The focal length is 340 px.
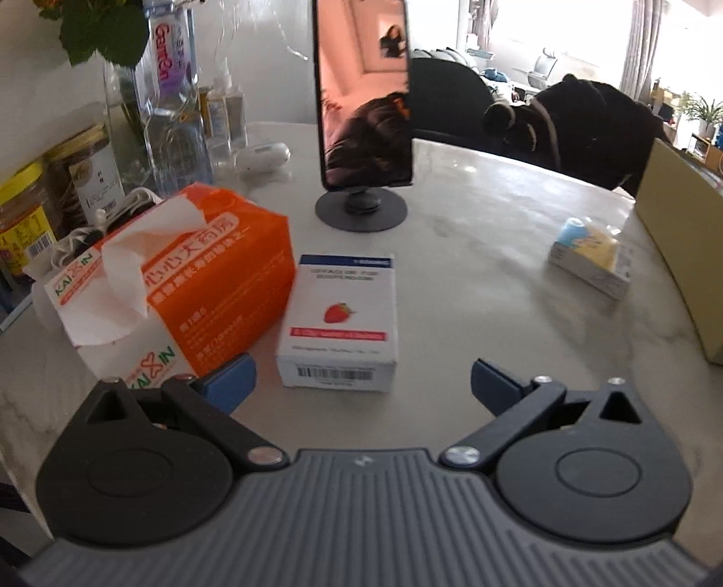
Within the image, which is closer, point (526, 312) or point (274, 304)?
point (274, 304)

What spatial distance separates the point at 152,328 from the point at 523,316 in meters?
0.224

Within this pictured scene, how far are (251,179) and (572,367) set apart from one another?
1.180 ft

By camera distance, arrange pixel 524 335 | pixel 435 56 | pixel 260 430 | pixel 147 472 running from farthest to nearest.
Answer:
pixel 435 56
pixel 524 335
pixel 260 430
pixel 147 472

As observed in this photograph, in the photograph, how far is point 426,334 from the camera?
0.206 metres

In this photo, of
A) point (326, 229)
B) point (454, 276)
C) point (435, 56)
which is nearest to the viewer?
point (454, 276)

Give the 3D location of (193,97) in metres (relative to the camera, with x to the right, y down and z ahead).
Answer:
(-0.156, -0.167, 0.248)

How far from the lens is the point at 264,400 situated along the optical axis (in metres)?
0.166

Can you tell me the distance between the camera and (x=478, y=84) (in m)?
0.890

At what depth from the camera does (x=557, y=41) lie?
2950 mm

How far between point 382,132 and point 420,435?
211 mm

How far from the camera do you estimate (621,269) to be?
0.227 meters

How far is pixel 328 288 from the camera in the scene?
0.626ft

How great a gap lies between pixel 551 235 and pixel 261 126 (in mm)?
477

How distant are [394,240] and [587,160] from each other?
826 millimetres

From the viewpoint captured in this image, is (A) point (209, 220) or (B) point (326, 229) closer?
(A) point (209, 220)

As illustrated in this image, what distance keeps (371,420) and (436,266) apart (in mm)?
136

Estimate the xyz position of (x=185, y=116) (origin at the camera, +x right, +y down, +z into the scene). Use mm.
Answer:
(-165, -150, 253)

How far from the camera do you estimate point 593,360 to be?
188mm

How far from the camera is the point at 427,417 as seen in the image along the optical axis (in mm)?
164

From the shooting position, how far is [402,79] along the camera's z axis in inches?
8.97

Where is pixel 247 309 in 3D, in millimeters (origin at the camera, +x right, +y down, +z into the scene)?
(-63, 16, 174)

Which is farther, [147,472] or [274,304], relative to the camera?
[274,304]
